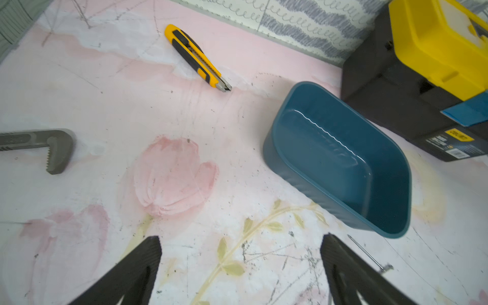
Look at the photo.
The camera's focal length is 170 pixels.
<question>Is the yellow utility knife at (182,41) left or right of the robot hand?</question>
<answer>Left</answer>
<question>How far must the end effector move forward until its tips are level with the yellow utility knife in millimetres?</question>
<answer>About 284 mm</answer>
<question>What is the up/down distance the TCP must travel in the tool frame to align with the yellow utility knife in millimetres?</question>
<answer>Up: 109 mm</answer>
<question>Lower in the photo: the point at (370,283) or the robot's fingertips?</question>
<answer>The point at (370,283)</answer>
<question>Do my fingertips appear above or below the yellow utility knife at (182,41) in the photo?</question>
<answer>Below</answer>
